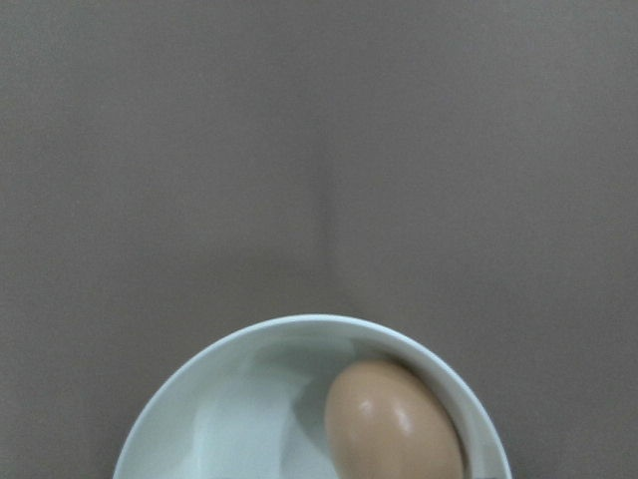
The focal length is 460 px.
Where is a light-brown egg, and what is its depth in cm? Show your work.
Position in the image: (394, 424)
Edge pixels: (325, 420), (450, 420)
Span in pixels = 450 - 325 = 125 px
Real span ~ 4.1 cm
Distance from the camera = focal length * real span / span in pixels = 460 * 4.1 / 125 = 15.1 cm
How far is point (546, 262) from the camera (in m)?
0.188
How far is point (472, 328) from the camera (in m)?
0.185
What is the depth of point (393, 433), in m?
0.147
